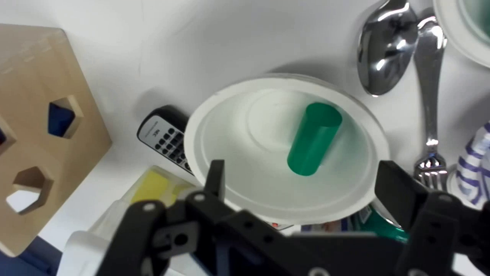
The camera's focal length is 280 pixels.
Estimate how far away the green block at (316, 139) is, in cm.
23.3
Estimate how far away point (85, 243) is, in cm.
23.5
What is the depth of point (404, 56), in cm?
18.9
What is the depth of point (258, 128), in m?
0.269
